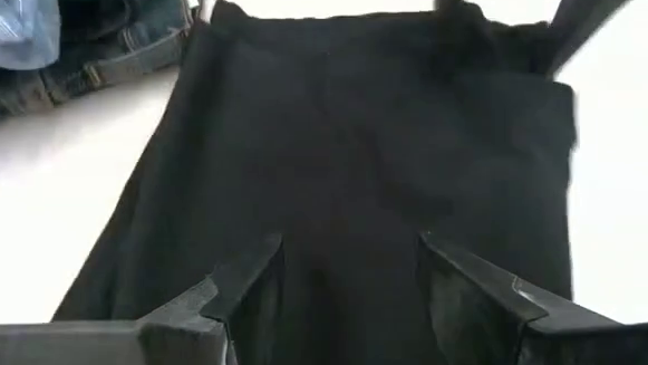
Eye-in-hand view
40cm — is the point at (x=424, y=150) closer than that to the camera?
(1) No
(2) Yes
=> 2
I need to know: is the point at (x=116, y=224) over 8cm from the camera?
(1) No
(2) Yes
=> 2
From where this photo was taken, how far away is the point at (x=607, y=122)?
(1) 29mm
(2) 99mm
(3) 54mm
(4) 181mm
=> 4
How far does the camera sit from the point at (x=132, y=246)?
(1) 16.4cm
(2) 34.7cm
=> 1
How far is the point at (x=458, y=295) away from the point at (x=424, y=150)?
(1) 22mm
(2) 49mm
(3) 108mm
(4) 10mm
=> 3
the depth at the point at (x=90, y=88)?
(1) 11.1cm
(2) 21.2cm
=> 2
